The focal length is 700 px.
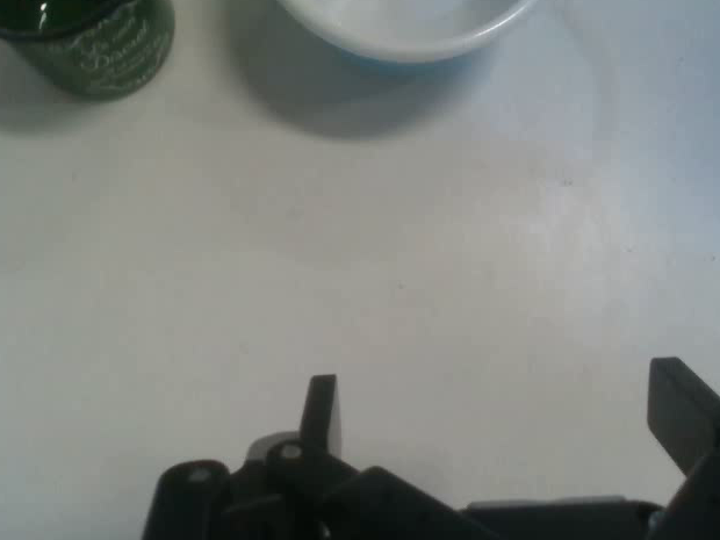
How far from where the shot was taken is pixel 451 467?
1.119 ft

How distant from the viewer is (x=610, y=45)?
14.83 inches

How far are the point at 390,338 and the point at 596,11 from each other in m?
0.21

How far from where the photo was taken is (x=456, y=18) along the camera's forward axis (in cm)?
36.1

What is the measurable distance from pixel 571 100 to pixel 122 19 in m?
0.23

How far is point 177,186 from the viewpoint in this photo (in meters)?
0.36

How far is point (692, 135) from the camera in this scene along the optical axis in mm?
369

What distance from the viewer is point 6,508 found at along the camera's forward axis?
33.7cm

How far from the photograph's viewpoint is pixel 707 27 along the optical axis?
379 mm

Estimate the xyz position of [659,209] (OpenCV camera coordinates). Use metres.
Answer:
(0.153, -0.031, 0.362)

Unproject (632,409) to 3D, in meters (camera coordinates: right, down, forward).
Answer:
(0.133, 0.068, 0.346)

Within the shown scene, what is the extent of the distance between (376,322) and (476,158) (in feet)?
0.33

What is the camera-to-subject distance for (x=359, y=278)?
0.36m

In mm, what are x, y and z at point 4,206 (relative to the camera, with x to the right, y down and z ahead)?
(-181, -33, 361)

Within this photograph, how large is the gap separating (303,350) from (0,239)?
0.16 metres

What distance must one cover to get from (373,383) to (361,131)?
131 mm

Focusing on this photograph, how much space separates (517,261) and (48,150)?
0.813 ft

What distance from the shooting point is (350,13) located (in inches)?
14.72
